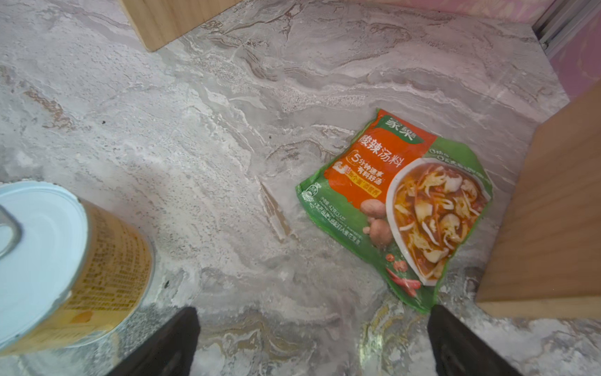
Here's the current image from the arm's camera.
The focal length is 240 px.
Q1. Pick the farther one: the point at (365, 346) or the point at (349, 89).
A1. the point at (349, 89)

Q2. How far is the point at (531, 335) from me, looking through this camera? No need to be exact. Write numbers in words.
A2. sixteen centimetres

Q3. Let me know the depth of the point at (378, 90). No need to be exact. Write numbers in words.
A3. twenty-five centimetres

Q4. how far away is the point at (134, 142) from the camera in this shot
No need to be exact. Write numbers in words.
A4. twenty-one centimetres

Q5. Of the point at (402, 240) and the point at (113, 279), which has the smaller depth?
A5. the point at (113, 279)

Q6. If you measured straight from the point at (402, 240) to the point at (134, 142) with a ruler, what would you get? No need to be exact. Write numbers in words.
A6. twenty-three centimetres

